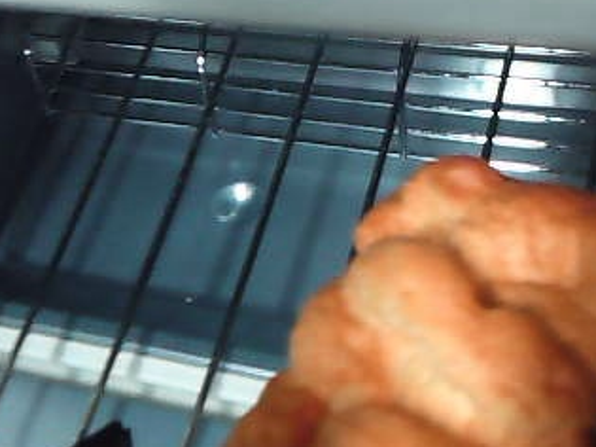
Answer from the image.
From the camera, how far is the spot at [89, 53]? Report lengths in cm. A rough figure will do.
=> 29 centimeters
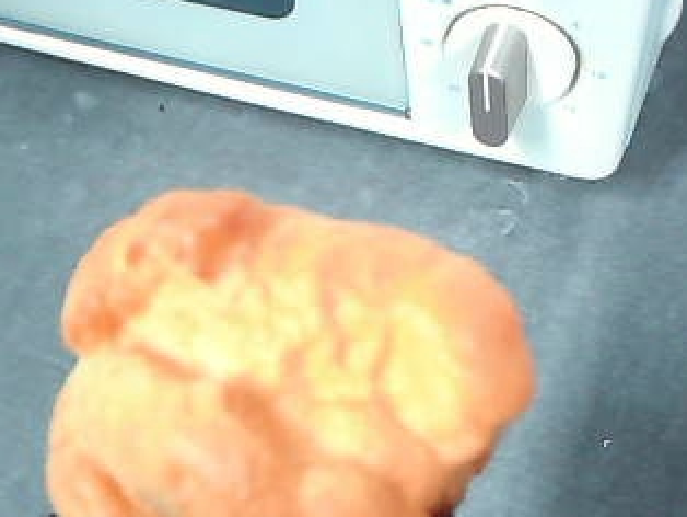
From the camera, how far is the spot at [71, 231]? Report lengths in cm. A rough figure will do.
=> 36 centimeters
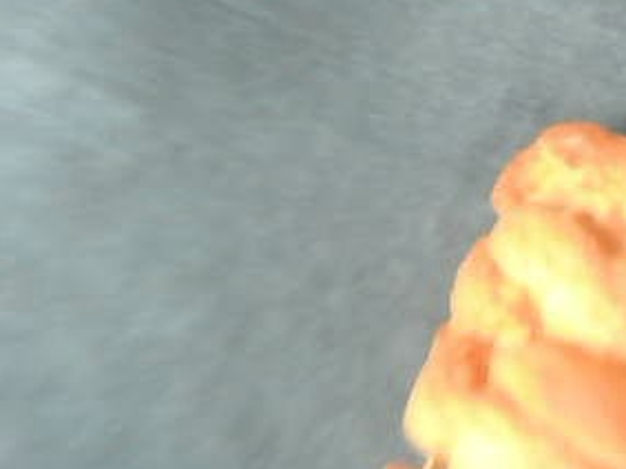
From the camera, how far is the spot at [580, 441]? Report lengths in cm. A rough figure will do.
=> 17 centimeters
